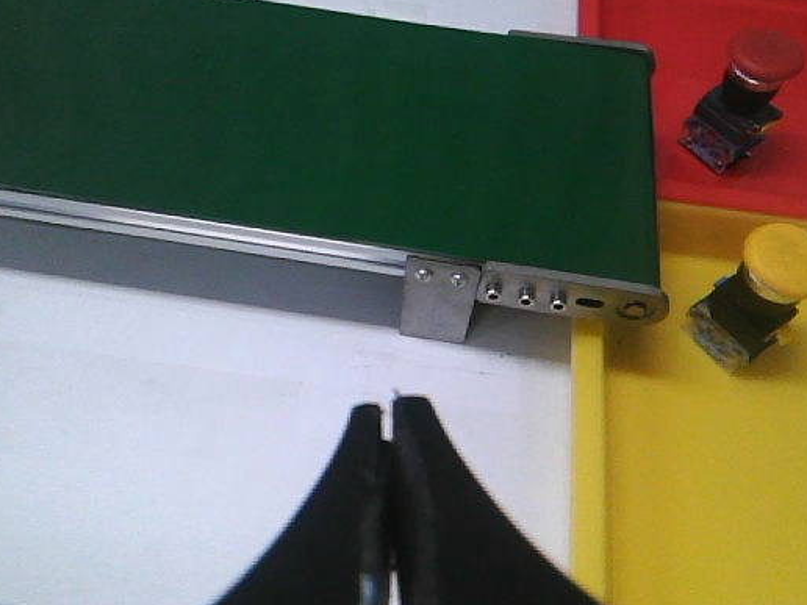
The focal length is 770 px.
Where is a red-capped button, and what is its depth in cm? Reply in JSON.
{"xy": [767, 57], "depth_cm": 39.9}
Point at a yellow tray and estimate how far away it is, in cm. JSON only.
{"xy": [731, 491], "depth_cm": 34.7}
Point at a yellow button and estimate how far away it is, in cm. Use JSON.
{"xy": [787, 257], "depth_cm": 33.0}
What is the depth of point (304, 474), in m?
0.349
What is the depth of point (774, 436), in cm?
36.3
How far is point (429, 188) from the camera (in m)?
0.354
